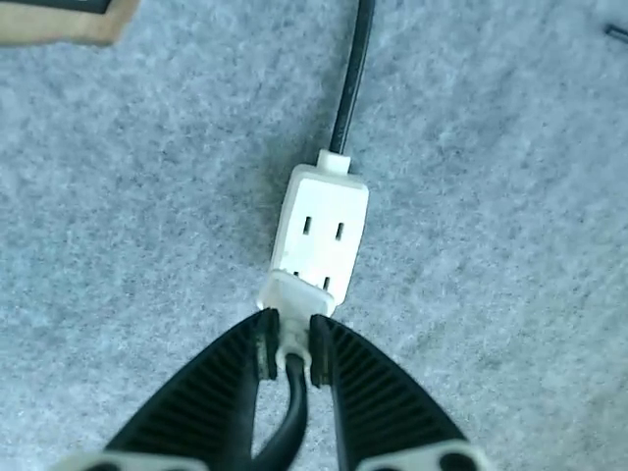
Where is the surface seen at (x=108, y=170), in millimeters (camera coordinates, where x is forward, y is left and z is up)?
(155, 76, 23)

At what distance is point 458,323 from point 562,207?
6.5 cm

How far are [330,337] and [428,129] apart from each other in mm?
88

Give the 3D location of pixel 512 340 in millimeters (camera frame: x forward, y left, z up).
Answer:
(205, -87, -48)

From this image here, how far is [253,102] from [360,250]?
2.76 inches

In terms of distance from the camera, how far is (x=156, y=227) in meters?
0.165

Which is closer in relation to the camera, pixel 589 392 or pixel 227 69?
pixel 227 69

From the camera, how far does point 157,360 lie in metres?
0.191

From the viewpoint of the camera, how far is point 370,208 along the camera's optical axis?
17.2cm

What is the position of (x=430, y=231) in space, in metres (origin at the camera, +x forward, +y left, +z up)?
(0.179, -0.043, 0.002)

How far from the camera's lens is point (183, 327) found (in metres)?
0.185

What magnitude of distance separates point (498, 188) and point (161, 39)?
0.435 ft

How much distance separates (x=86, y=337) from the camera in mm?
183

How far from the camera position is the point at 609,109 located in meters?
0.166

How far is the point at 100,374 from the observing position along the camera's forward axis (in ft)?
0.628

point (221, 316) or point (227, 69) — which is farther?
point (221, 316)

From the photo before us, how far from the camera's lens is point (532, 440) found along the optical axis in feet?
0.764

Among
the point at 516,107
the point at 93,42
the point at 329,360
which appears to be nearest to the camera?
the point at 329,360

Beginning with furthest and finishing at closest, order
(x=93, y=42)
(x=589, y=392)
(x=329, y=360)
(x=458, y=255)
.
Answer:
(x=589, y=392) → (x=458, y=255) → (x=93, y=42) → (x=329, y=360)

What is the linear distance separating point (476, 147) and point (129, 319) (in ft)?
0.503

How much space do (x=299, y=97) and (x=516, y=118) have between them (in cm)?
8.1

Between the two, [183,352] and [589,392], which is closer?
[183,352]

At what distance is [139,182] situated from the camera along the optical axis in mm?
158
